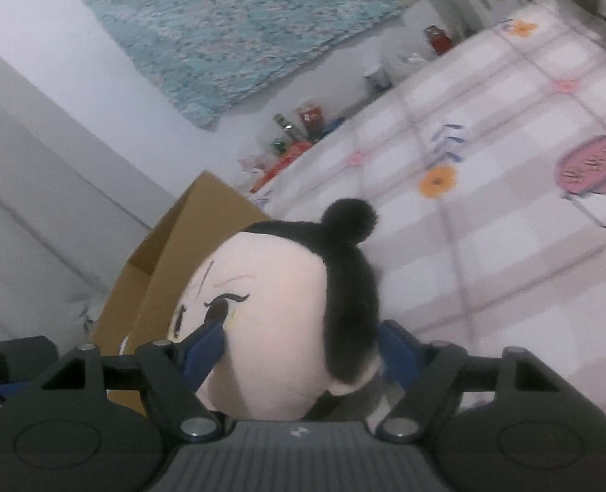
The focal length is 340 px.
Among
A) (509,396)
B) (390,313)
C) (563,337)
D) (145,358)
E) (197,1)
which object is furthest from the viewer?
(197,1)

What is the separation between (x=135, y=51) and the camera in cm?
134.0

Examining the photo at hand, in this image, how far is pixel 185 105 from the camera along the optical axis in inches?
59.96

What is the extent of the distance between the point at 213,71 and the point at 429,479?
167.7 cm

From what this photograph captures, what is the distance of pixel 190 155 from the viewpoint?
169.5 centimetres

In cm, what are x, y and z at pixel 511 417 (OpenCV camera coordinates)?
(4.2, 3.4, 5.3)

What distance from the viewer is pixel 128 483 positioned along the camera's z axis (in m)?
0.039

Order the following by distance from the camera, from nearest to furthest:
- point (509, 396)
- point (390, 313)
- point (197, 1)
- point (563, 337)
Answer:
point (509, 396), point (563, 337), point (390, 313), point (197, 1)

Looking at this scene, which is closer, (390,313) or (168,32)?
(390,313)

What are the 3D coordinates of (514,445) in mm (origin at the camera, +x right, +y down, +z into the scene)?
(38, 35, 45)

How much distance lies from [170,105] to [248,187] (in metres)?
0.583

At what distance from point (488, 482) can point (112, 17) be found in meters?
1.911

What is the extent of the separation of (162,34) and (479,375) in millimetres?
1740

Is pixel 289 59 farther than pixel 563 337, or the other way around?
pixel 289 59

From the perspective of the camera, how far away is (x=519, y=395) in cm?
5.9

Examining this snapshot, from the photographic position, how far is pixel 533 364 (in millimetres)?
74

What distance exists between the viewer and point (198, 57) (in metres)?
1.378

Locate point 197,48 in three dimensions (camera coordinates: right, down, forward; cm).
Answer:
(-48.0, -91.3, 135.0)

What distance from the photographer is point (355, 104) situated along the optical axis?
4.926ft

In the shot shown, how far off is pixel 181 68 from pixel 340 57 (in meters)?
0.733

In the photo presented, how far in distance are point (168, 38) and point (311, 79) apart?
71.3 centimetres

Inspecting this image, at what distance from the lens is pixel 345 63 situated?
1375 millimetres

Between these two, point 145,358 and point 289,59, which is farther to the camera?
point 289,59
